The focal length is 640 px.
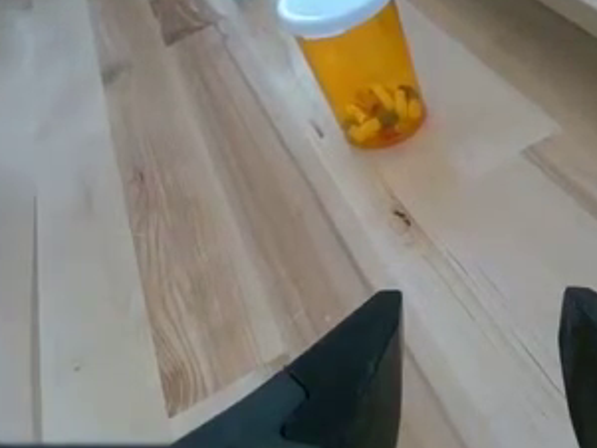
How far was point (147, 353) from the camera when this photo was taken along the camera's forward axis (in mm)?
248

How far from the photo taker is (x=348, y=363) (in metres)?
0.076

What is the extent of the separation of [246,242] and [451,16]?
0.533 feet

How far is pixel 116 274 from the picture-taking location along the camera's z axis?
0.286m

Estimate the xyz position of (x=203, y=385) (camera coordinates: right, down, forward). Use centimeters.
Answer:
(-3.1, 5.5, 22.7)

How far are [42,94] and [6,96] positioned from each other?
0.035m

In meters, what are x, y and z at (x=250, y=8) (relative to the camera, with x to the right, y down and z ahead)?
(-0.029, -0.137, 0.416)

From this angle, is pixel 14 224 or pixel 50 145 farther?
pixel 50 145

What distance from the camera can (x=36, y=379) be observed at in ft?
0.859

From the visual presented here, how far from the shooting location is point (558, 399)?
0.562ft

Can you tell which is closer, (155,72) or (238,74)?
(238,74)

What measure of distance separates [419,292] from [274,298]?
5.5 centimetres

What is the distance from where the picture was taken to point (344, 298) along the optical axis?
22.8 cm

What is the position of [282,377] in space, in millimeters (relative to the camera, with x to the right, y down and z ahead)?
(-1, 17, 74)

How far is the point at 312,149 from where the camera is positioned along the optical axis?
0.293 metres

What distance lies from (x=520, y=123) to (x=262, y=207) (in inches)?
4.46

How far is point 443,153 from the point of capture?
0.257 meters

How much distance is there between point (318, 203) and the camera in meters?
0.266

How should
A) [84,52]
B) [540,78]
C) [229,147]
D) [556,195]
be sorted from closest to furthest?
[556,195]
[540,78]
[229,147]
[84,52]

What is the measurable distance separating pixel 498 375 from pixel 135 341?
0.137 metres

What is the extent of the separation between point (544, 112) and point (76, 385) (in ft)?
0.681

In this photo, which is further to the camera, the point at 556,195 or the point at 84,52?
the point at 84,52

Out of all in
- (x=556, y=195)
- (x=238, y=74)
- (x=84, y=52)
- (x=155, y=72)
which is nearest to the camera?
(x=556, y=195)
